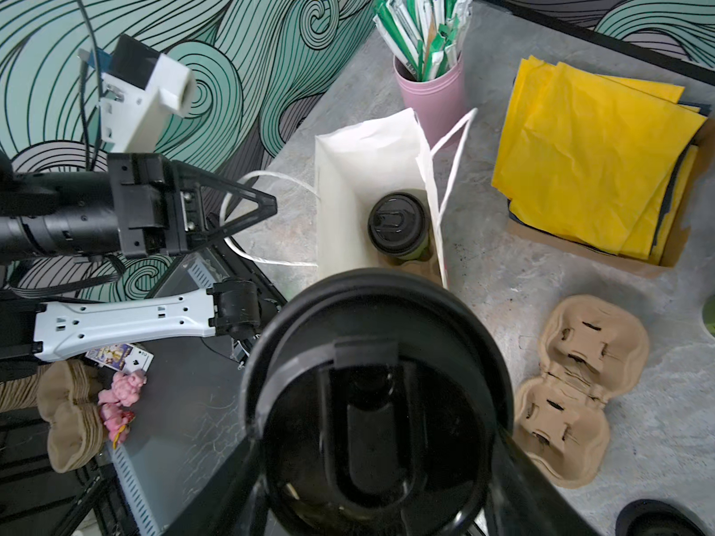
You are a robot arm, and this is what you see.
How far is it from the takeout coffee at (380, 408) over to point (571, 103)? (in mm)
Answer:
529
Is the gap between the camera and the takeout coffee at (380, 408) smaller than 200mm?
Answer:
Yes.
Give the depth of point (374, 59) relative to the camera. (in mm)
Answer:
680
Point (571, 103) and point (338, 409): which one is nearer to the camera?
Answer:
point (338, 409)
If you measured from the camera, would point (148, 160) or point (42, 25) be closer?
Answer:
point (148, 160)
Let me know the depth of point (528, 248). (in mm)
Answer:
474
